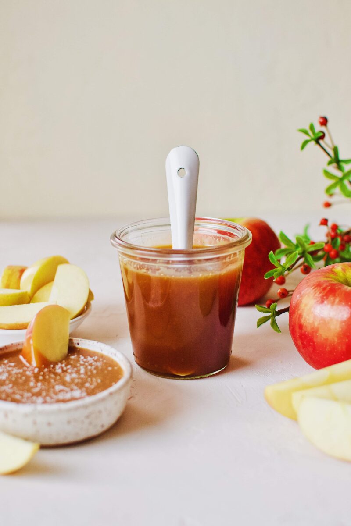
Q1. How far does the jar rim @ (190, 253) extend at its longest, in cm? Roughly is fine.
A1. 9 cm

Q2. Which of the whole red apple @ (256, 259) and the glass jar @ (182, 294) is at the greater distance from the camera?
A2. the whole red apple

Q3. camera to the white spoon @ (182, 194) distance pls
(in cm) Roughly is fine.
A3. 53 cm

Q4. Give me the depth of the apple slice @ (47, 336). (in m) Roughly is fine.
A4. 0.51 m

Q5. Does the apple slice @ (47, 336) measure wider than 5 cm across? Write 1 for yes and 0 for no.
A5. 0

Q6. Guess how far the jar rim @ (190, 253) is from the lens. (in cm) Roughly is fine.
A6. 51 cm

